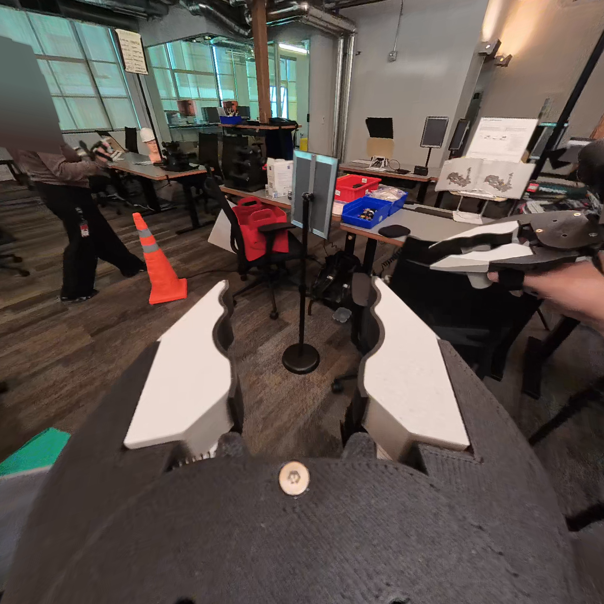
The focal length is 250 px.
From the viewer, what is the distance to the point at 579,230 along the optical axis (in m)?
0.266

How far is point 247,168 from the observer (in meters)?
2.013

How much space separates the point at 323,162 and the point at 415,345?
1027 mm

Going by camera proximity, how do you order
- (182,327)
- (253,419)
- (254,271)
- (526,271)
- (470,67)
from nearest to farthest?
1. (182,327)
2. (526,271)
3. (253,419)
4. (254,271)
5. (470,67)

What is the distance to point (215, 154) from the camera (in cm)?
375.9

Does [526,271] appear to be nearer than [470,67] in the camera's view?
Yes

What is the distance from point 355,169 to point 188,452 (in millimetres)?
3668

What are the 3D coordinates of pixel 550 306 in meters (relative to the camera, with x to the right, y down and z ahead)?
(0.299, 0.005, 0.305)

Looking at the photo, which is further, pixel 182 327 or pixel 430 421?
pixel 182 327

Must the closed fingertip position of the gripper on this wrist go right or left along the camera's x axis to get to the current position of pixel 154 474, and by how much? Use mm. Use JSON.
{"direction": "left", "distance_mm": 31}

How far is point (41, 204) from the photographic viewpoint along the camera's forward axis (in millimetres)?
4243

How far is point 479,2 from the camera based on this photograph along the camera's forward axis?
12.640 feet

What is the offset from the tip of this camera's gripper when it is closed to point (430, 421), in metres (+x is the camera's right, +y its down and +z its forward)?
(0.033, 0.044, -0.089)

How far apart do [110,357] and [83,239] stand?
1021 mm

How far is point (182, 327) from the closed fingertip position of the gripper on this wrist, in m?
0.076

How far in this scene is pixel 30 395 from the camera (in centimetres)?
144.8

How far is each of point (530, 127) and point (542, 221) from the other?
5.902 feet

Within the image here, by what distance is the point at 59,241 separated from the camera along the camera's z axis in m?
3.075

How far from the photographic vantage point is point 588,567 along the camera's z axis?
0.425 metres

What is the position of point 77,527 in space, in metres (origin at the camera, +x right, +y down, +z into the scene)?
(-0.042, 0.042, 0.047)

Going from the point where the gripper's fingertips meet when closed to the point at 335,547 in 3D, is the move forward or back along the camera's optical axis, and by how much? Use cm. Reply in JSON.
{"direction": "back", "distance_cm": 11.1}

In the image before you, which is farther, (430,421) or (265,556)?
(430,421)

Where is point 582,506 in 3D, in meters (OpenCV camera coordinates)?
(1.174, 0.855, 1.061)

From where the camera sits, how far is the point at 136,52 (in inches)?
106.90

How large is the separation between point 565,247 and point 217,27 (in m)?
7.102

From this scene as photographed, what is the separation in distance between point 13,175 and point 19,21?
2.755 metres

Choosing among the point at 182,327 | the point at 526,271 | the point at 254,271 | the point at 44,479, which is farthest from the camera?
the point at 254,271
